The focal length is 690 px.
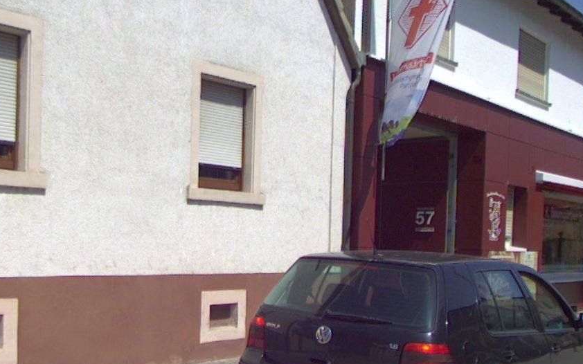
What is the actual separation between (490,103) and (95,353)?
936cm

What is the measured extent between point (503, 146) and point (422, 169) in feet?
4.82

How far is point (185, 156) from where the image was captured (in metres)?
7.77

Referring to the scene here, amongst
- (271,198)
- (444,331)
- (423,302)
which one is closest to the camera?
(444,331)

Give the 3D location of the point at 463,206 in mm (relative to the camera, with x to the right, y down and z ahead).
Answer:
(3147, 473, 13797)

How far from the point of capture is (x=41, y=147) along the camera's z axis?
6.31m

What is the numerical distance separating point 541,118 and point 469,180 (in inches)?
113

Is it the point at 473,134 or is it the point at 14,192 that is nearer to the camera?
the point at 14,192

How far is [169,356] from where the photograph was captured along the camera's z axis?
24.4ft

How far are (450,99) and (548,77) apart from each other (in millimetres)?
5238

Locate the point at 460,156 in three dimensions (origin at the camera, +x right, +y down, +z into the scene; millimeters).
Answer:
(3072, -418, 13868)

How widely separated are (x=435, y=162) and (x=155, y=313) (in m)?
8.19

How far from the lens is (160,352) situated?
734 cm

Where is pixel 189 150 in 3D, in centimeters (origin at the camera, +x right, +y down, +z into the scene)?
(-116, -35, 779)

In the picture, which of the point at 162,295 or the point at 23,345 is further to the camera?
the point at 162,295

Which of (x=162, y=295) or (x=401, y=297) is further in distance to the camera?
(x=162, y=295)

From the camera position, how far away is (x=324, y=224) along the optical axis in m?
9.72

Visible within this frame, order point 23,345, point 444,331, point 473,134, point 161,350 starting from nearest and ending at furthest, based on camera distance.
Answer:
point 444,331 < point 23,345 < point 161,350 < point 473,134

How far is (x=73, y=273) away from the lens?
21.4 feet

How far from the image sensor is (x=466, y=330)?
4313mm

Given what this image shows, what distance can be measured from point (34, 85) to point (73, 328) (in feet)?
7.54

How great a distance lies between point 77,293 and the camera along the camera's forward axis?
654 cm

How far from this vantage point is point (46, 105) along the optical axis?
6.37m
